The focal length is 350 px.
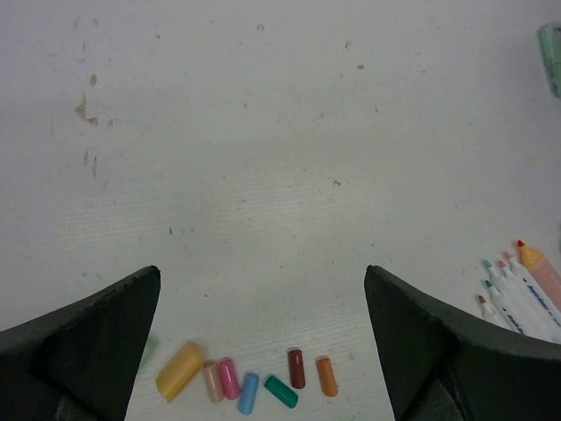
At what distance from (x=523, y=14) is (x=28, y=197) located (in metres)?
0.550

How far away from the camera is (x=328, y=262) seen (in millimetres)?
324

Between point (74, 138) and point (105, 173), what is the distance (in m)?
0.041

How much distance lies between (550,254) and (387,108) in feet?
0.782

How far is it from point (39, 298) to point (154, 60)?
227 millimetres

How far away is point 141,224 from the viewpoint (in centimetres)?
30.1

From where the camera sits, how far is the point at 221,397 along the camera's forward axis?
28.9 cm

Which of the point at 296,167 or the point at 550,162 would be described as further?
the point at 550,162

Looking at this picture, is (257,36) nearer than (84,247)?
No

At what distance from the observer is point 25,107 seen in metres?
0.297

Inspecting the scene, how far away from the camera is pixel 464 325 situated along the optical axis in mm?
84

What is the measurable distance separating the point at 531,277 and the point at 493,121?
171 mm

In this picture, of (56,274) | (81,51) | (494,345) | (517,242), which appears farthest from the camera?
(517,242)

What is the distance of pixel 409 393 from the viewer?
0.100 meters

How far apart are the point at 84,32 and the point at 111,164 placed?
0.124 metres

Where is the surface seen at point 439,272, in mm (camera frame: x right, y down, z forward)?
(160, 62, 342)

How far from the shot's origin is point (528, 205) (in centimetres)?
36.8

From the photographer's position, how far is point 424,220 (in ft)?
1.133

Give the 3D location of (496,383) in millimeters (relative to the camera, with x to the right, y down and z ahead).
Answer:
(39, 31, 61)

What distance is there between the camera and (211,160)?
318 mm

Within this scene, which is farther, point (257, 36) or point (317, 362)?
point (257, 36)

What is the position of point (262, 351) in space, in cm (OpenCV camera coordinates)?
(-1.6, 12.5, 30.5)

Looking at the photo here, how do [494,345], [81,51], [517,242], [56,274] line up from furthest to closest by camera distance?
1. [517,242]
2. [81,51]
3. [56,274]
4. [494,345]
